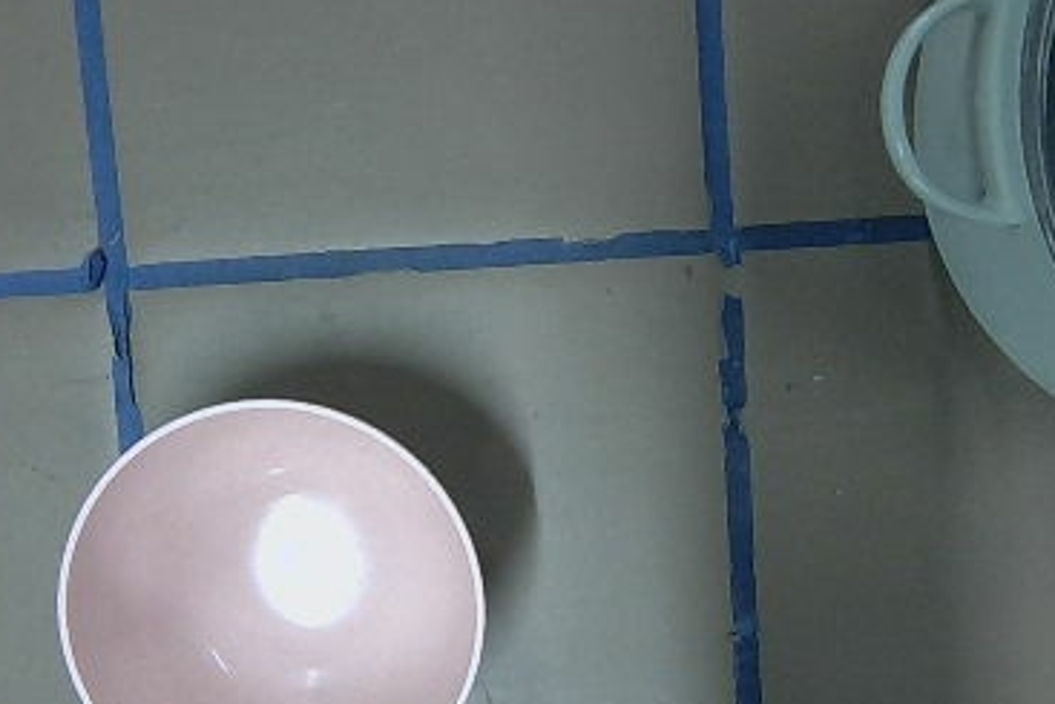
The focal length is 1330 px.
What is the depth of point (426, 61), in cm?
51.4
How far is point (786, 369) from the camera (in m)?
0.525
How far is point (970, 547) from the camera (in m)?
0.532
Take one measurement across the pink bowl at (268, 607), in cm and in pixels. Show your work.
True size ≈ 14.8 cm
Opposite edges: (58, 607), (481, 607)
Size in the image = 481 − 58 = 423 px
